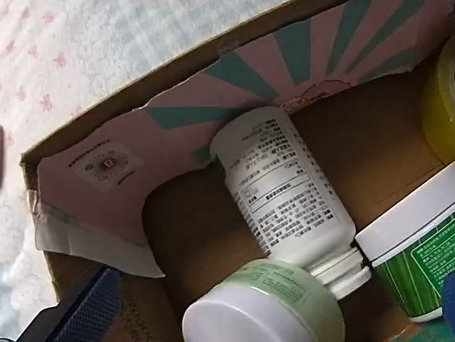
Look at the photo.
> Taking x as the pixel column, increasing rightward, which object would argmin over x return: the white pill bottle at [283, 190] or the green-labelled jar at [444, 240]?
the white pill bottle
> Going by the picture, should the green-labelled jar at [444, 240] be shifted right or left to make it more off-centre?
right
